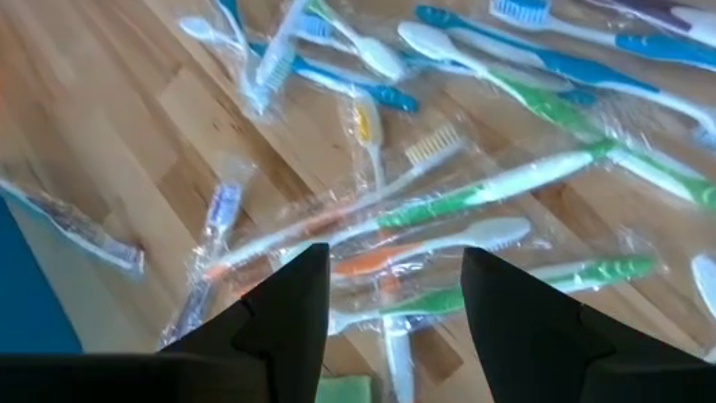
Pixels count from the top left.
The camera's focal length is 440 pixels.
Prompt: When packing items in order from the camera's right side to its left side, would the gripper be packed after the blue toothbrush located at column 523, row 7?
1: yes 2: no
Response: 1

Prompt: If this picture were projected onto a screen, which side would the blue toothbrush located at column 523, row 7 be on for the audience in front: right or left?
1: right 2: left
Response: 1

